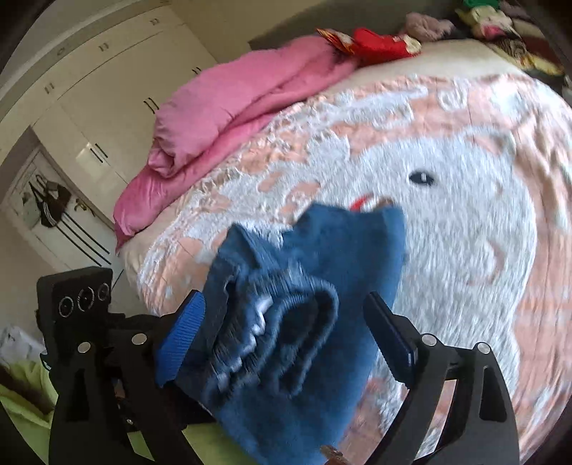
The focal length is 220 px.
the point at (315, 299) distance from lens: 0.14 m
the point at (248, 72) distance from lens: 0.56 m
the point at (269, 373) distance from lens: 0.13 m
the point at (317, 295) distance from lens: 0.14 m
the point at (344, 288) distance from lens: 0.16 m
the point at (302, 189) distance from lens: 0.30 m
